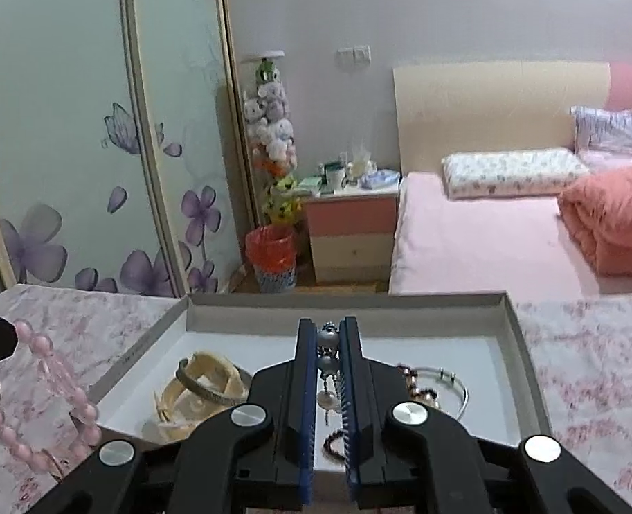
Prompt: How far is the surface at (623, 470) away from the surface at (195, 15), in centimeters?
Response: Looks like 220.6 centimeters.

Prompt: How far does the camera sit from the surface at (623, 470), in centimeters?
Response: Close to 18.9 centimeters.

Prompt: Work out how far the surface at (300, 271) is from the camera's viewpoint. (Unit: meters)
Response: Looks like 2.249 meters.

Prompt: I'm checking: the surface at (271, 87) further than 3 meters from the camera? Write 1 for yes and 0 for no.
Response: 0

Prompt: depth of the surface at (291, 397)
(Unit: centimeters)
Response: That's 9.5 centimeters.

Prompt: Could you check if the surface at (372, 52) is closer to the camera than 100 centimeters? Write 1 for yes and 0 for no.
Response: 0

